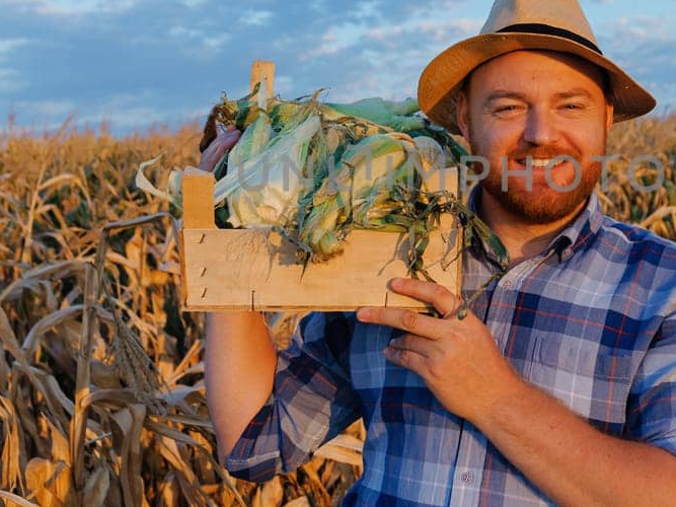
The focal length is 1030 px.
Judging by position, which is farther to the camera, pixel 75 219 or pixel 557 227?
pixel 75 219

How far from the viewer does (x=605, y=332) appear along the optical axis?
209 centimetres

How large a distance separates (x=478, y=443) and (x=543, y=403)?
0.22 m

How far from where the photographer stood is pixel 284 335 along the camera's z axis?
4.15m

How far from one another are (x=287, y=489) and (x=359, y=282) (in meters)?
2.24

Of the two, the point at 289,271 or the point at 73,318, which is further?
the point at 73,318

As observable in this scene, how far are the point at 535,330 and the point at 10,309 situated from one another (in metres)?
2.91

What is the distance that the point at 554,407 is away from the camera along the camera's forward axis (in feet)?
6.19

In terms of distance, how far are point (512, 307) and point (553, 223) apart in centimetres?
21

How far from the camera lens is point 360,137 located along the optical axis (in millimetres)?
2106

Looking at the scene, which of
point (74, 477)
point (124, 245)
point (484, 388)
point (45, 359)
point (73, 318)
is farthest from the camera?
point (124, 245)

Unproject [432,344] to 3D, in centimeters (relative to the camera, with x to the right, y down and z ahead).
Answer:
(18, 17, 192)

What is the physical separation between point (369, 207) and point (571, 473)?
60cm

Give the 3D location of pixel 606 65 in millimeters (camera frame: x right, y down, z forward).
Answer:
(575, -403, 2150)

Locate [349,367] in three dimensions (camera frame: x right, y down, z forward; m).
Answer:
(0.03, 0.26, 2.45)

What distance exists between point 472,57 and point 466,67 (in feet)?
0.15

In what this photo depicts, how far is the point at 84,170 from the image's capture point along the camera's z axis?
27.8ft

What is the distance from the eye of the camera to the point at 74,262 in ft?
11.7

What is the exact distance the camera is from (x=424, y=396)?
218 centimetres

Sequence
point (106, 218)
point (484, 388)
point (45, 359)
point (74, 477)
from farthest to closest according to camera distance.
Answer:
point (106, 218) > point (45, 359) > point (74, 477) > point (484, 388)

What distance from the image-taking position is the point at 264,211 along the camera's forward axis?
202 cm

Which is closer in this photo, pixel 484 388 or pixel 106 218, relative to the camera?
pixel 484 388

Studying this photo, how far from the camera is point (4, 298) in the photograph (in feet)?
11.7
